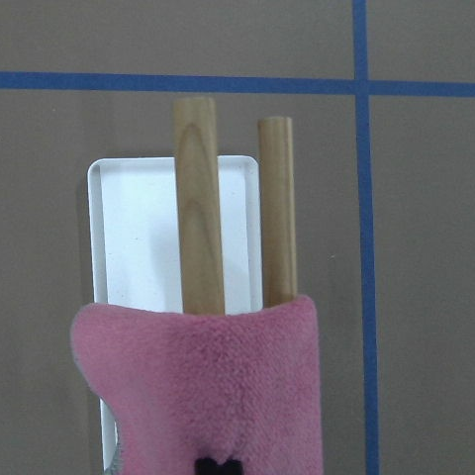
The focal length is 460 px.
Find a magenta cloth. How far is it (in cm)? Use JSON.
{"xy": [195, 386], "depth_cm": 14.5}
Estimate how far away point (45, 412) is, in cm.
27.5
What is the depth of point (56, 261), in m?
0.27
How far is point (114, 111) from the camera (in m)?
0.28
